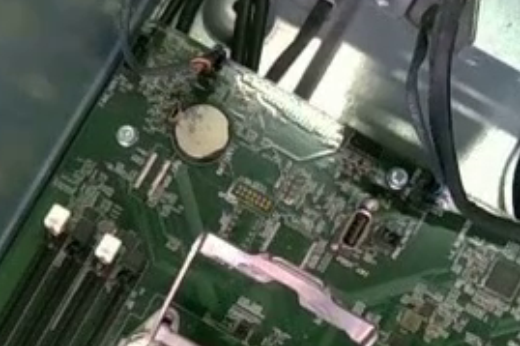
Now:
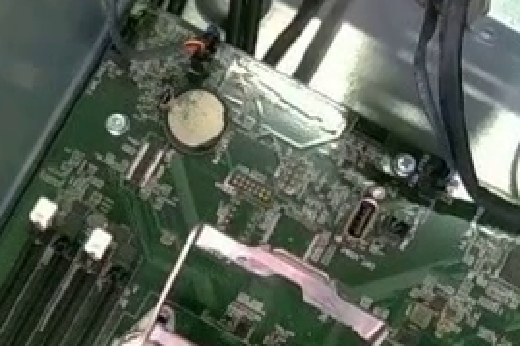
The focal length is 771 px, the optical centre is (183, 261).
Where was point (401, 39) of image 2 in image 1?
[396, 59]
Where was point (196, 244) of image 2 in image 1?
[200, 251]
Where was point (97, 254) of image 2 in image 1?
[107, 258]
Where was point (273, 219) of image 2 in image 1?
[273, 228]
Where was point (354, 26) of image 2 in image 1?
[353, 45]
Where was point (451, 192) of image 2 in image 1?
[441, 205]
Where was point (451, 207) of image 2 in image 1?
[441, 219]
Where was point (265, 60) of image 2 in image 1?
[268, 77]
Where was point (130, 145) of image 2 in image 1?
[139, 156]
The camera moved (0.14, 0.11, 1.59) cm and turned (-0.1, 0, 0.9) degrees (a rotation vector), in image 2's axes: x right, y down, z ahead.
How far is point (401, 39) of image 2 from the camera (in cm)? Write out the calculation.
Match in image 1: (396, 59)
Lens distortion: small
Without the rotation = (396, 59) rotated by (0.1, 0, -0.9) degrees = (393, 54)
Shift in y = 54 − 39 = 15 px
Pixels from centre = 54 − 261 = -207 px
Depth = (focal length × move down − pixels from centre × move ahead) / shift = (771 × 0.11 − (-207) × 1.59) / 15 = (84.81 − (-329.13)) / 15 = 413.94 / 15 = 27.6 cm
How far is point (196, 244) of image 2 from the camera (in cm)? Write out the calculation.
Match in image 1: (200, 251)
Lens distortion: small
Without the rotation = (200, 251) rotated by (0.1, 0, -0.9) degrees = (200, 249)
Shift in y = 249 − 244 = 5 px, too small to triangulate
Estimated depth ≈ 26.5 cm
